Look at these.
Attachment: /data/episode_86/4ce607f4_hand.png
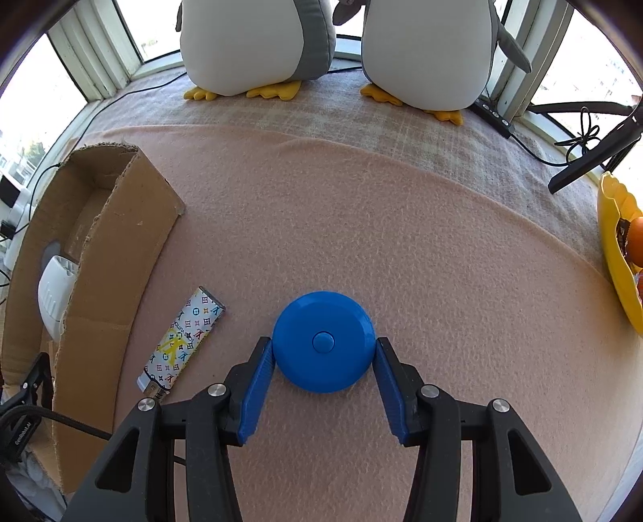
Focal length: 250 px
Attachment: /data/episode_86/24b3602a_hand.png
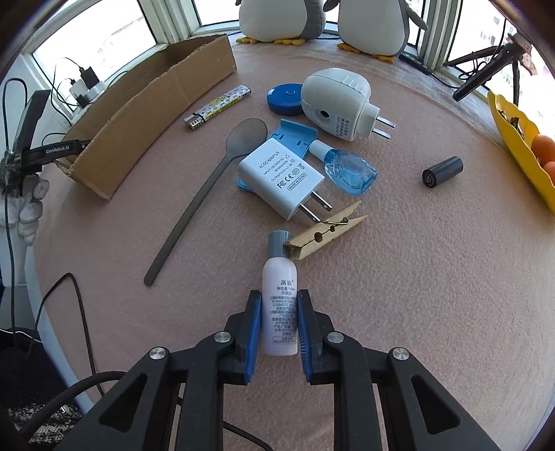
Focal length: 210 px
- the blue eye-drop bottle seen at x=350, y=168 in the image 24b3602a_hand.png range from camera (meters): 0.138
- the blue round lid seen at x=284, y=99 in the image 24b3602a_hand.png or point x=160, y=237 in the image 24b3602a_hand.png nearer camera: point x=160, y=237 in the image 24b3602a_hand.png
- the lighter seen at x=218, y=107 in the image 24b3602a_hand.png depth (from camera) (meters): 0.190
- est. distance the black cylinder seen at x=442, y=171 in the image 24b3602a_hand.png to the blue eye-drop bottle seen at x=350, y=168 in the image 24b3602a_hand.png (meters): 0.086
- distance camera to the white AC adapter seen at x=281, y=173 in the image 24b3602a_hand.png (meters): 0.126
